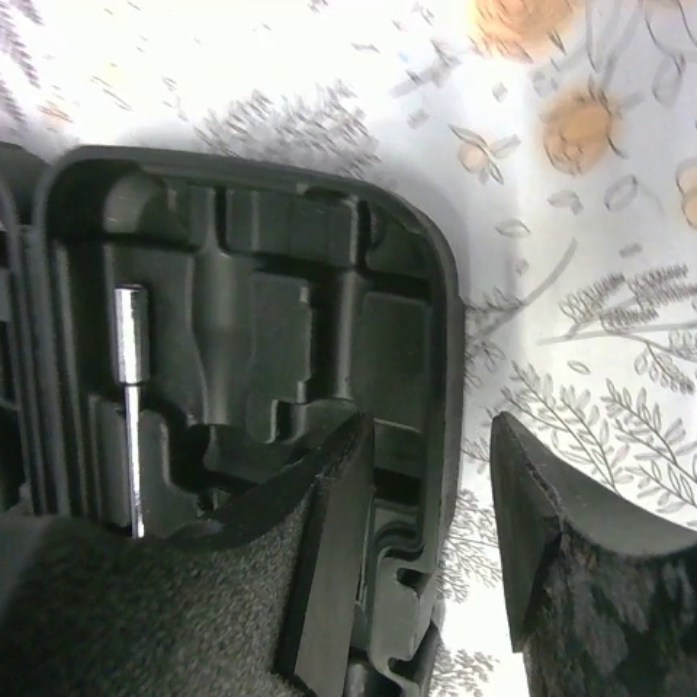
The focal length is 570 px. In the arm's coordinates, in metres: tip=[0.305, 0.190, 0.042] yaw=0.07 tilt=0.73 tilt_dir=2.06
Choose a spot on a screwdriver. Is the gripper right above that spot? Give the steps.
Screwdriver: pixel (129, 296)
Going straight down, the gripper lands at: (431, 425)
Offset right in the picture ≈ -0.096 m
Offset up in the picture ≈ 0.031 m
Picture right, in the arm's axes = (cos(yaw), sin(yaw)) = (cos(0.07), sin(0.07)) = (0.998, 0.070)
Picture up, in the arm's axes = (-sin(yaw), cos(yaw)) = (-0.070, 0.998)
Move = offset right × picture right + offset up × picture up = -0.096 × (0.998, 0.070) + 0.031 × (-0.070, 0.998) = (-0.098, 0.024) m
Goal = tip + move = (0.305, 0.190) + (-0.098, 0.024) = (0.207, 0.214) m
Distance to move = √((-0.098)² + 0.024²) = 0.101 m
Lined up (within 0.02 m)? 0.101 ≥ 0.02, so no
